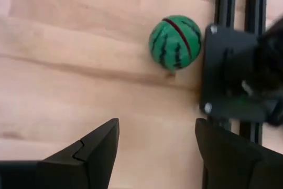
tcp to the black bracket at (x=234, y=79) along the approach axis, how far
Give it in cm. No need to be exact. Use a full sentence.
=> To be level with the black bracket at (x=234, y=79), the gripper must still advance 11 centimetres.
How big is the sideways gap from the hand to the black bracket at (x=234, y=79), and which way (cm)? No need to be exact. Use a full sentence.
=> The lateral offset of the black bracket at (x=234, y=79) from the gripper fingertips is 10 centimetres to the right.
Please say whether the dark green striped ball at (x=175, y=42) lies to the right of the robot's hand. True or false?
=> true
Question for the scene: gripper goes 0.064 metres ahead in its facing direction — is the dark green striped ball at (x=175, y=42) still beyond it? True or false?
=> true
